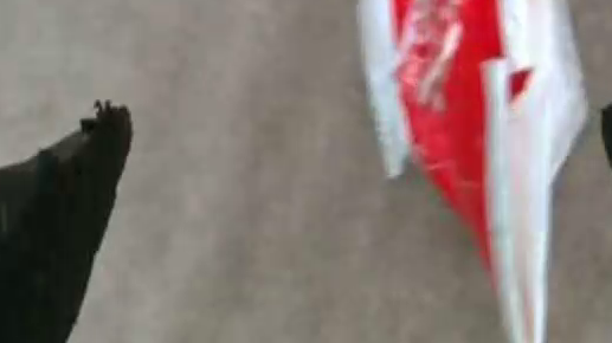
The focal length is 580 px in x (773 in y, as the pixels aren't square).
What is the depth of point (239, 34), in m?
0.268
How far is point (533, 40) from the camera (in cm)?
17.4
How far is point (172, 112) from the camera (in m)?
0.276
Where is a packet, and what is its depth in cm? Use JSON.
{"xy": [462, 47], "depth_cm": 19.7}
